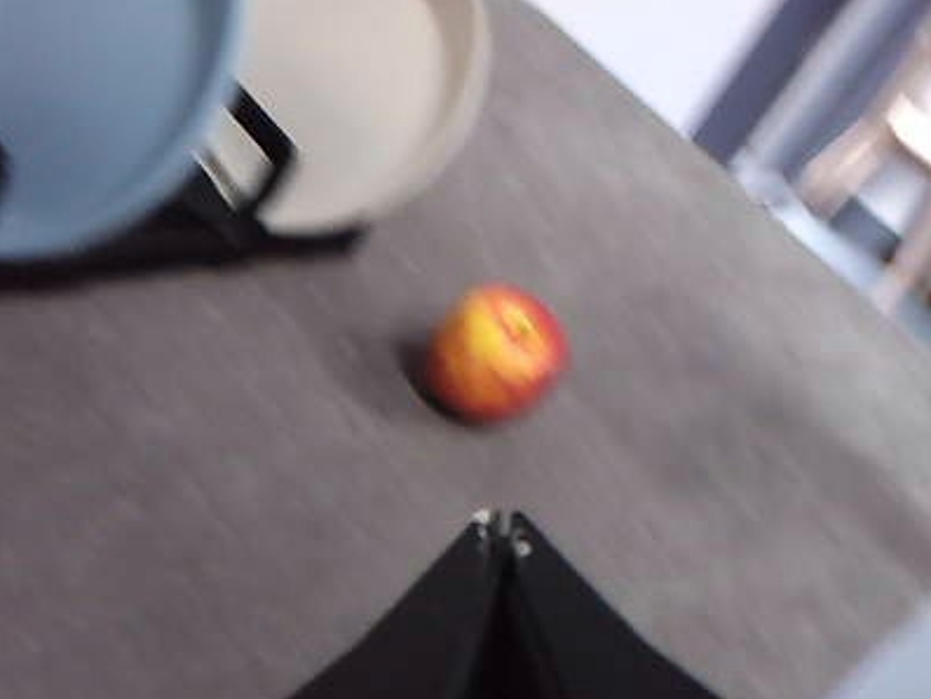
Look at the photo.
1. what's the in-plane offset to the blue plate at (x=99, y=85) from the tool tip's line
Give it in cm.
18.3 cm left and 0.7 cm up should do it.
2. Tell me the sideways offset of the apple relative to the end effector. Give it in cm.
It's 0.2 cm left.
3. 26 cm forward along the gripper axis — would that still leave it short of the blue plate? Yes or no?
yes
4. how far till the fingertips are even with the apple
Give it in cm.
39.5 cm.
